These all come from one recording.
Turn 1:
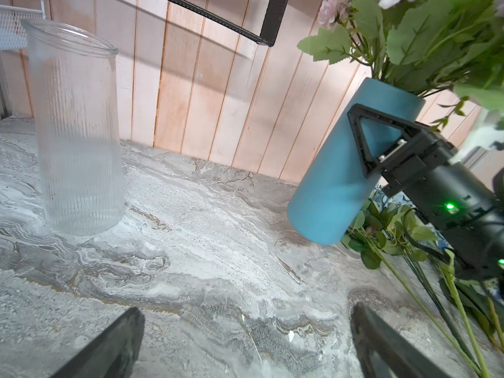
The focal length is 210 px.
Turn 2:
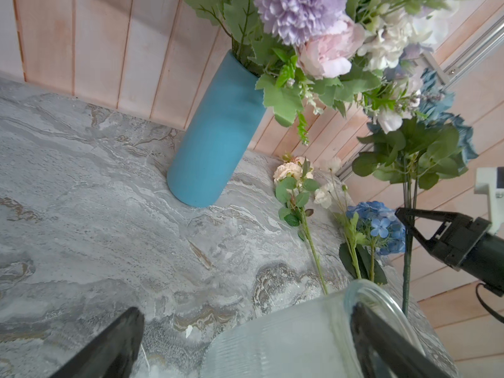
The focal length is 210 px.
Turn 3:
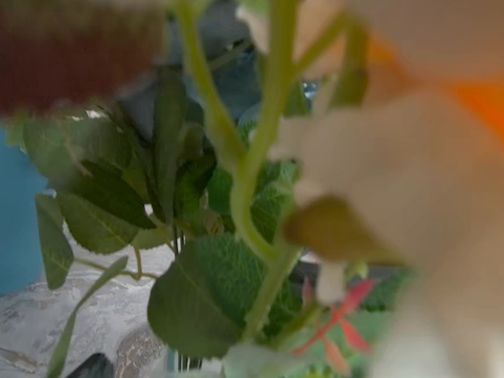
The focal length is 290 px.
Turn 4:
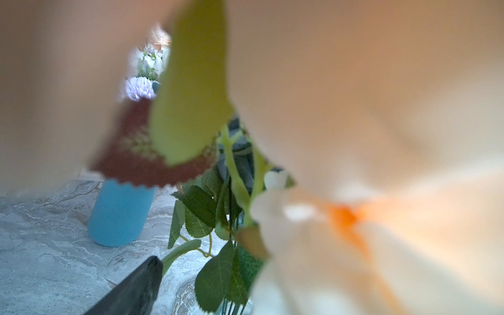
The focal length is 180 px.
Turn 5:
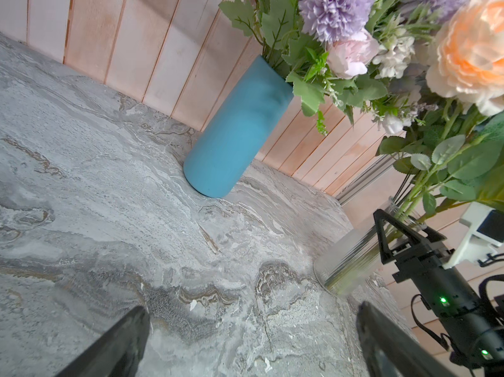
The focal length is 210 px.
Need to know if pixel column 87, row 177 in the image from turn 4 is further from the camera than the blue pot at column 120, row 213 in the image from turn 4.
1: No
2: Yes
2: Yes
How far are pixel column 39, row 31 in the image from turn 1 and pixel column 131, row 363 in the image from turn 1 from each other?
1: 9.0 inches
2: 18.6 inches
1: 9.0 inches
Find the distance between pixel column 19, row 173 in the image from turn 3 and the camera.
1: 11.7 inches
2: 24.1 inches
1: 11.7 inches
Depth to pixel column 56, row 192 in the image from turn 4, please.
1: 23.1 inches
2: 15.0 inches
2: 15.0 inches
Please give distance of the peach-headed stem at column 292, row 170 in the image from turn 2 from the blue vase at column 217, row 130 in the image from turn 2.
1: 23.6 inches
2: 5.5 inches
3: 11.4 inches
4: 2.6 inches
3: 11.4 inches
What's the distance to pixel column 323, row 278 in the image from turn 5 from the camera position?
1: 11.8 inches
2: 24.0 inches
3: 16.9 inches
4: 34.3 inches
3: 16.9 inches
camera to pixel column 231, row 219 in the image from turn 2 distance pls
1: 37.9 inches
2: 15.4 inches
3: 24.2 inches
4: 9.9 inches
2: 15.4 inches
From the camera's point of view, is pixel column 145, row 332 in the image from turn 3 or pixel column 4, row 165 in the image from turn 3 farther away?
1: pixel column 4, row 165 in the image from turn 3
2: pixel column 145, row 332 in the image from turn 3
2: pixel column 145, row 332 in the image from turn 3
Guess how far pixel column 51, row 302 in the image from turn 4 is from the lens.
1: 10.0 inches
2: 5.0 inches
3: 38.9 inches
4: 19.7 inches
1: 10.0 inches
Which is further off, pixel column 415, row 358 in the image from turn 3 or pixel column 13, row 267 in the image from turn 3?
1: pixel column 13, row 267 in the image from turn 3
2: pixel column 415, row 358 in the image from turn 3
1: pixel column 13, row 267 in the image from turn 3
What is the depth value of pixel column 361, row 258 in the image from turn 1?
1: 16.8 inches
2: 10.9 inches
1: 16.8 inches
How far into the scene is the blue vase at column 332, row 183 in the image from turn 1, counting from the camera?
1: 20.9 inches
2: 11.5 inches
2: 11.5 inches
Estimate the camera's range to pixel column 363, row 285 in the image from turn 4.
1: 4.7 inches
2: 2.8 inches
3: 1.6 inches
2: 2.8 inches
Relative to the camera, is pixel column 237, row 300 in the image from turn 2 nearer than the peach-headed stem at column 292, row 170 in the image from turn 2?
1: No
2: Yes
2: Yes
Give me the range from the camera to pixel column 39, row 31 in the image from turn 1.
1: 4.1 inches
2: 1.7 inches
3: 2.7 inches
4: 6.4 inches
4: 6.4 inches
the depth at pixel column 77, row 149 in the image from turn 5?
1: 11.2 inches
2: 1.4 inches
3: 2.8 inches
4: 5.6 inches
1: 11.2 inches
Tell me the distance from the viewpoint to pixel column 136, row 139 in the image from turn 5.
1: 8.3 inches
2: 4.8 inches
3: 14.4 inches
3: 14.4 inches
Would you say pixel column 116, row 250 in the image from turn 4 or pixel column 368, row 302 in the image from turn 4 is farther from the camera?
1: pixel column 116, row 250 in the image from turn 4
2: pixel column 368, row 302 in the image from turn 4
1: pixel column 116, row 250 in the image from turn 4
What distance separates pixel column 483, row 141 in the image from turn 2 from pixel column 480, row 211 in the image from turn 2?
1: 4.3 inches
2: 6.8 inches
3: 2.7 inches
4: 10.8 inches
2: 6.8 inches
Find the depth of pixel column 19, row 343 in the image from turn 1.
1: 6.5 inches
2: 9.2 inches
1: 6.5 inches
